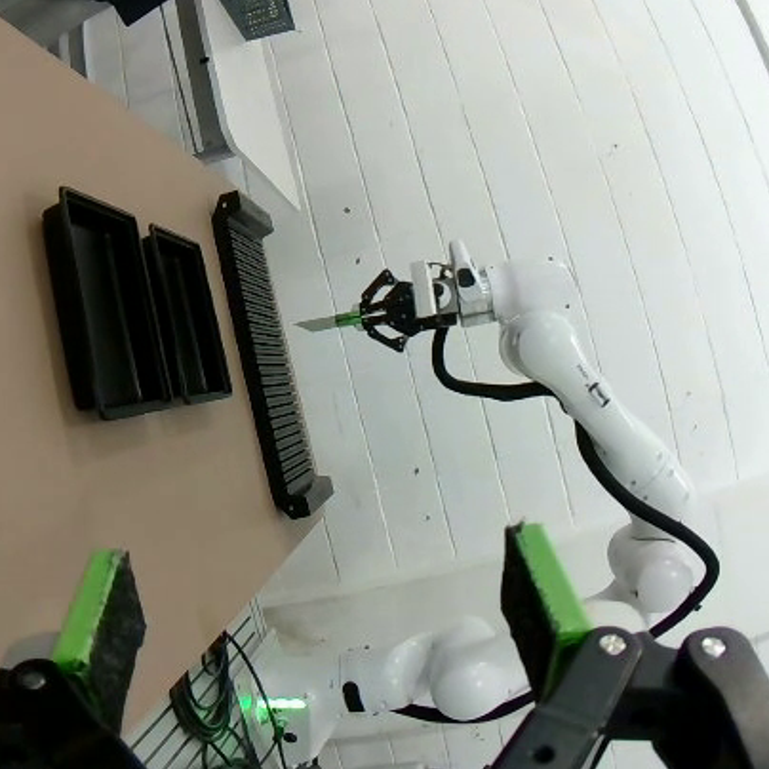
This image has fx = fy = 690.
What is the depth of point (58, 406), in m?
0.483
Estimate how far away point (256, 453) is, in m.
0.899
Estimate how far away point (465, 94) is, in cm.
212.7
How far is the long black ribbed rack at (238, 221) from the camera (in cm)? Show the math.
Physical size ≈ 47.1 cm
Edges: (232, 192), (307, 515)
Size in pixels = √((307 − 232)² + (515 − 192)²) = 332 px
Distance = focal length × physical size ÷ size in pixels = 690 × 47.1 ÷ 332 = 97.9 cm
